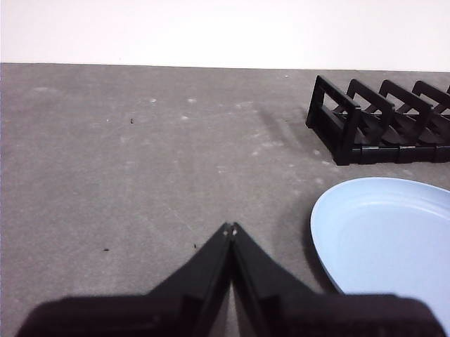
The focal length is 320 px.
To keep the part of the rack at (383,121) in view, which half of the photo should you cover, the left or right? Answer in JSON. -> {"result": "left"}
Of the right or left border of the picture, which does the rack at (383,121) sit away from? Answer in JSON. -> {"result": "left"}
